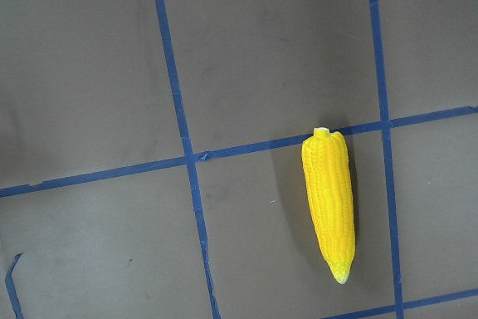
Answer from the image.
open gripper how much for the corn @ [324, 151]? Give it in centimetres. Probably around 4.7 cm.
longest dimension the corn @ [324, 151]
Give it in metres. 0.188 m end to end.
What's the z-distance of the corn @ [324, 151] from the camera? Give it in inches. Close to 16.6 in.
